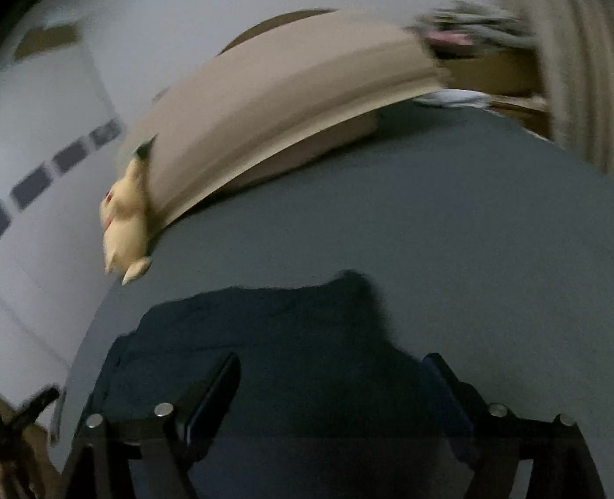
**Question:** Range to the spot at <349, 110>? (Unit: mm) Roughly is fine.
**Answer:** 572 millimeters

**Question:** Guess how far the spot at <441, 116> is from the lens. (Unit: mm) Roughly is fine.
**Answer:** 698 millimeters

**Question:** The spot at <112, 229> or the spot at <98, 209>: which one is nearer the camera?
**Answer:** the spot at <112, 229>

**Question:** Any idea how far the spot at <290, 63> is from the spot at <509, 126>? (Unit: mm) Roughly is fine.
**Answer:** 588 millimeters

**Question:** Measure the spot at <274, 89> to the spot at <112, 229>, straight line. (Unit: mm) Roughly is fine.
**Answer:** 550 millimeters

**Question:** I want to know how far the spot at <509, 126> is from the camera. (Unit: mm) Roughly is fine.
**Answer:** 522 millimeters

